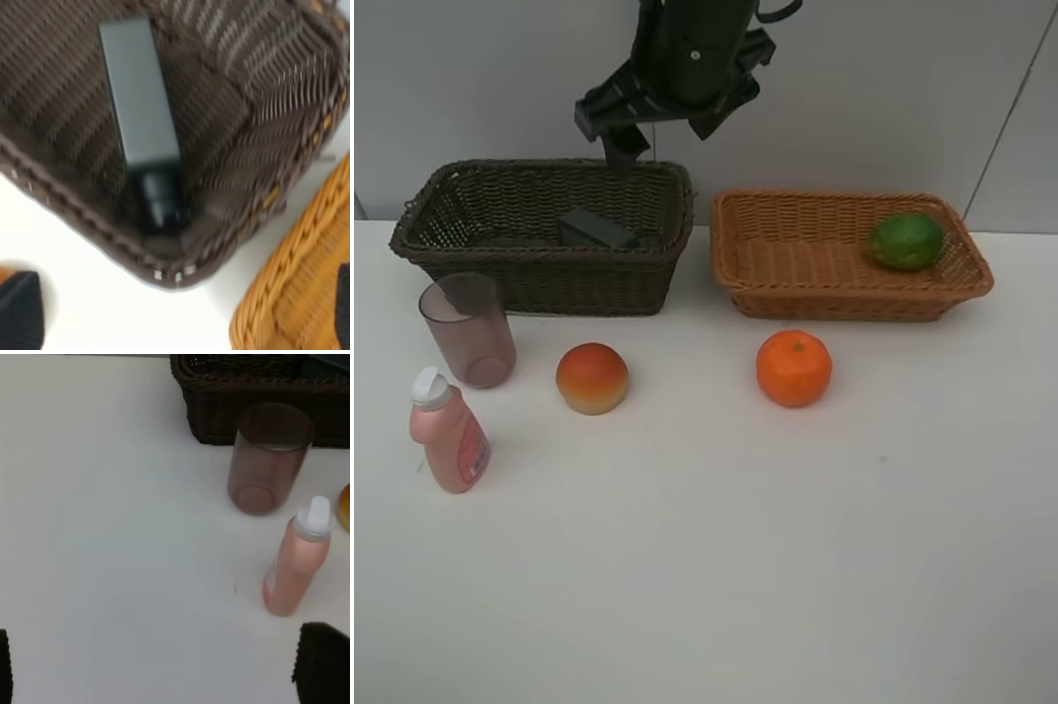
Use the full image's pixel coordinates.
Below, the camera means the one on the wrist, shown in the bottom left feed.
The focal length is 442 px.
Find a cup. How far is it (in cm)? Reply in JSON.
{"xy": [268, 456], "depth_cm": 39.5}
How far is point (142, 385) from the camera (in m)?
0.599
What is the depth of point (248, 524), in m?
0.462
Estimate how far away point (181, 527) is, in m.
0.462
